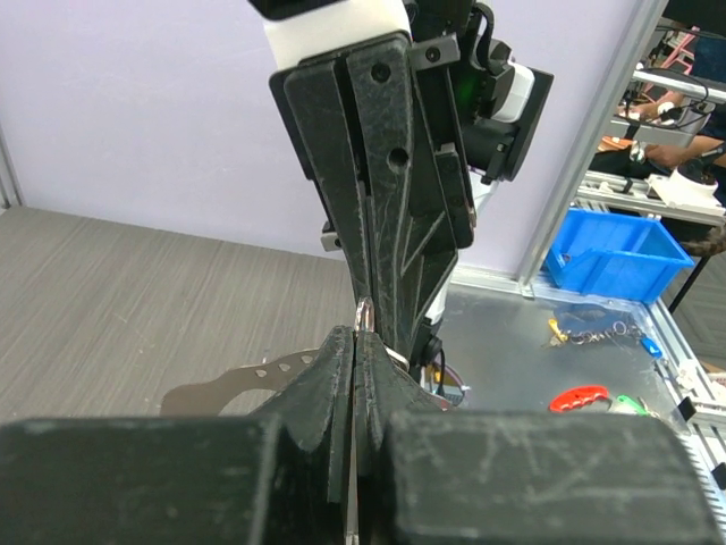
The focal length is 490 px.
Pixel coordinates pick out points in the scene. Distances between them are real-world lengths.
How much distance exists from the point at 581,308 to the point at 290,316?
560 mm

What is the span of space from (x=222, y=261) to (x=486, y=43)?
0.696 meters

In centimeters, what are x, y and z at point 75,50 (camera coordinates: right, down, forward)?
(-45.8, -35.3, 77.3)

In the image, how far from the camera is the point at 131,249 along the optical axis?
0.885 m

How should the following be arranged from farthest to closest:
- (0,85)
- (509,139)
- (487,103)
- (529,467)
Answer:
(0,85) > (509,139) > (487,103) > (529,467)

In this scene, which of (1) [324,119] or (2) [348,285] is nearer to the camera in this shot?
(1) [324,119]

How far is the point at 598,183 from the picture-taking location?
1378mm

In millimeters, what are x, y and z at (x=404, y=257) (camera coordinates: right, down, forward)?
(17, -6, 197)

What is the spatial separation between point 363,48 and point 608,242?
1.016 meters

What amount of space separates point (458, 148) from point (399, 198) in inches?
1.72

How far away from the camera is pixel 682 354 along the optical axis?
88.1 centimetres

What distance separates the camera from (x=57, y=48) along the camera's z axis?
2.530 feet

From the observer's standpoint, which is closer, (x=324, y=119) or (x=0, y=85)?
(x=324, y=119)

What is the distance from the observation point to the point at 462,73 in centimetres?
30.1

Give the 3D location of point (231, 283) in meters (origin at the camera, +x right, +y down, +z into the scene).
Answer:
(-0.229, 0.019, 0.854)

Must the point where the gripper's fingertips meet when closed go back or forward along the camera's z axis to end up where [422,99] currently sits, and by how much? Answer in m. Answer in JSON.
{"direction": "forward", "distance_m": 0.057}

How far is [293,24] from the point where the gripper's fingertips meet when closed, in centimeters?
12.3

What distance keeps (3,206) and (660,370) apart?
1251 millimetres

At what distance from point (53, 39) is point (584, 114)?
2.788ft

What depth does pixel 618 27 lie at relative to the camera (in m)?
0.703

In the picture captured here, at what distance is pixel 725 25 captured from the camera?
81.8 centimetres

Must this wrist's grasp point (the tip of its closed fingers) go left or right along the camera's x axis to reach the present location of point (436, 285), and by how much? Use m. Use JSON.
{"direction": "right", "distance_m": 0.037}

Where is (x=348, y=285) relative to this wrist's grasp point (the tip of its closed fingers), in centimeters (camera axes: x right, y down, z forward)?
(-2.2, 0.5, 75.0)

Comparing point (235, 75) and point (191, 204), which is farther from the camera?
point (191, 204)

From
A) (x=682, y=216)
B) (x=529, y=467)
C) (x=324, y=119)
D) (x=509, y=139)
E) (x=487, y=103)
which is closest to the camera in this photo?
(x=529, y=467)

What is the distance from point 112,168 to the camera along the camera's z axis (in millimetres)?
896

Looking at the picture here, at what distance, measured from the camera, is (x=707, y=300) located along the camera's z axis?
103.45 inches
